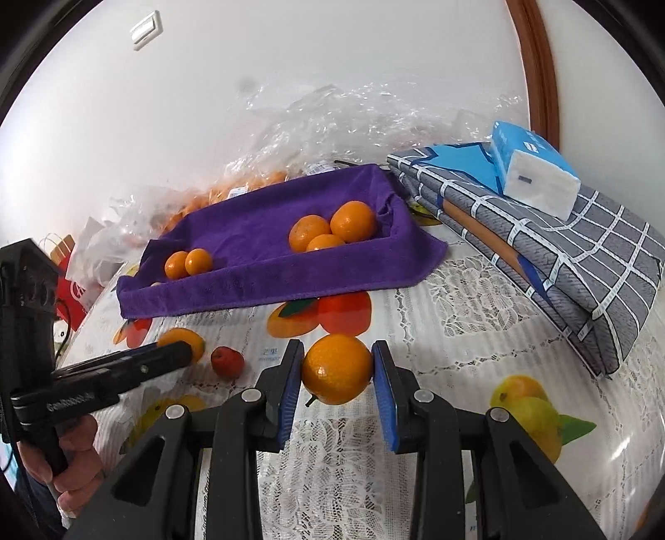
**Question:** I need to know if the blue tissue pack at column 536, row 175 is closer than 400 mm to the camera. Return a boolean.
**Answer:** True

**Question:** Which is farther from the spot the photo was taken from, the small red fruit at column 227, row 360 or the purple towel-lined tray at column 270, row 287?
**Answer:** The purple towel-lined tray

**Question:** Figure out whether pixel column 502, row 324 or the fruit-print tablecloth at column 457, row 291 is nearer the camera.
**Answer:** Pixel column 502, row 324

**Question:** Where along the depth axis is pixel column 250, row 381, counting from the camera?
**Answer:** 162 mm

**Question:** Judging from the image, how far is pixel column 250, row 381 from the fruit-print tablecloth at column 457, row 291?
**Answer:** 164 mm

